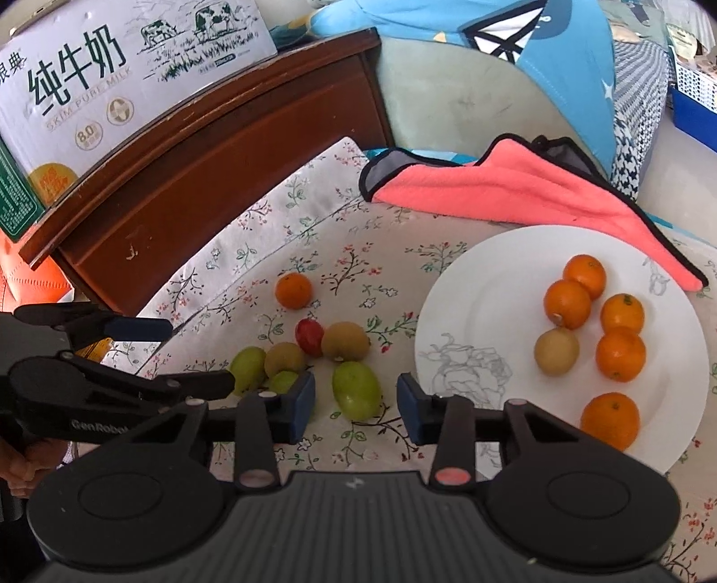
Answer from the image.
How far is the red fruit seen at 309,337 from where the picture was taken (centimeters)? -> The depth is 22.6 cm.
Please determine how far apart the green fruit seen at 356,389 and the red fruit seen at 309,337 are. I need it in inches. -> Roughly 2.4 in.
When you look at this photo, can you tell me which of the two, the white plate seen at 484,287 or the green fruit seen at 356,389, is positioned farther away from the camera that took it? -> The white plate lies farther out.
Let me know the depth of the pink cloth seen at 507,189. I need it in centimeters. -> 26.0 cm from the camera.
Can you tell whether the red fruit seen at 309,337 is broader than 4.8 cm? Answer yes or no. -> no
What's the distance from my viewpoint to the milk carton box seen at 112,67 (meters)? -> Close to 0.207 m.
